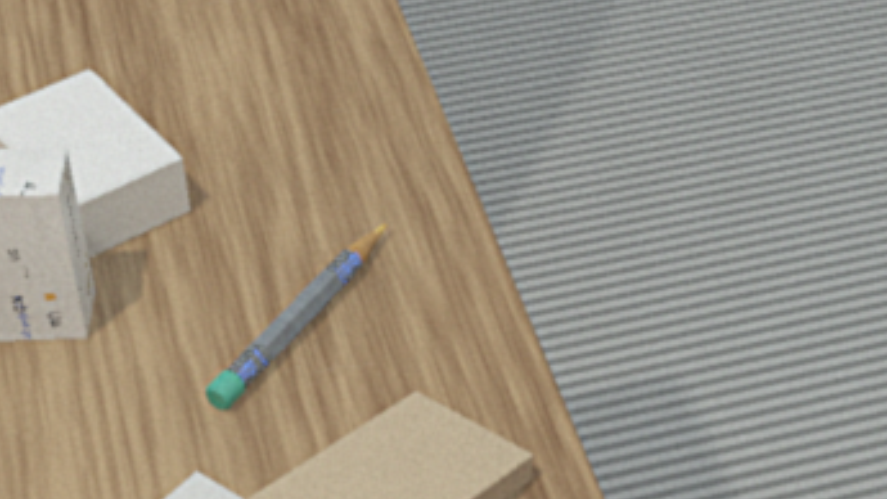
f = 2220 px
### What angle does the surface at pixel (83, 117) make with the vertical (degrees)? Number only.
90

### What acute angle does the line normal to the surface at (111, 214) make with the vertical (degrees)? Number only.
90

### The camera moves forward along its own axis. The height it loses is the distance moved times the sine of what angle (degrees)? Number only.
41

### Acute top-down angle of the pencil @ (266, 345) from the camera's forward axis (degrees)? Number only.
34

